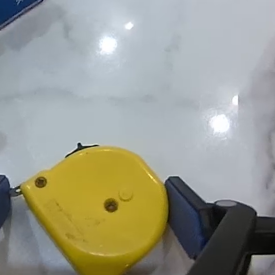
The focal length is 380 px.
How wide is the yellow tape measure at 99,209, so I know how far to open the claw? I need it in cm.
~4.3 cm
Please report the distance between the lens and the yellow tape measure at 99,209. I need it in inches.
~5.0 in
